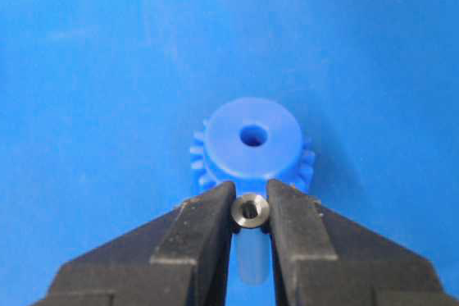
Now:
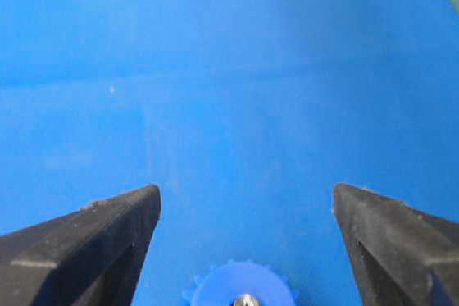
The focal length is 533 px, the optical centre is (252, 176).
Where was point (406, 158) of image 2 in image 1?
[390, 24]
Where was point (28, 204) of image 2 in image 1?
[38, 71]
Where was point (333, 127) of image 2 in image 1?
[320, 1]
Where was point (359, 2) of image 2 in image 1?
out of view
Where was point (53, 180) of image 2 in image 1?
[60, 51]
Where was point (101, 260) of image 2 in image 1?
on the gripper
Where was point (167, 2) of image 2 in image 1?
out of view
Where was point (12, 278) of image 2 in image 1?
on the gripper
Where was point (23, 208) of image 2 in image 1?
[34, 74]
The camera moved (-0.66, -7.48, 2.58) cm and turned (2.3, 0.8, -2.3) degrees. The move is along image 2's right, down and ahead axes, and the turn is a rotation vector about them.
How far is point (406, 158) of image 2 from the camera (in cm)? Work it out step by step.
Same point in image 1: (390, 24)
Lens distortion: small
Without the rotation = (390, 24) rotated by (-2.3, -0.8, 2.3) degrees = (386, 53)
Shift in y = 53 − 158 = -105 px
Pixels from centre = 53 − 176 = -123 px
Depth = (focal length × move down − pixels from centre × move ahead) / shift = (533 × (-7.48) − (-123) × 2.58) / (-105) = (-3986.84 − (-317.34)) / (-105) = -3669.5 / (-105) = 34.9 cm
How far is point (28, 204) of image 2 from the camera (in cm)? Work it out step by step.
Same point in image 1: (38, 71)
Lens distortion: small
Without the rotation = (38, 71) rotated by (-2.3, -0.8, 2.3) degrees = (35, 84)
Shift in y = 84 − 204 = -120 px
Pixels from centre = 84 − 176 = -92 px
Depth = (focal length × move down − pixels from centre × move ahead) / shift = (533 × (-7.48) − (-92) × 2.58) / (-120) = (-3986.84 − (-237.36)) / (-120) = -3749.48 / (-120) = 31.2 cm
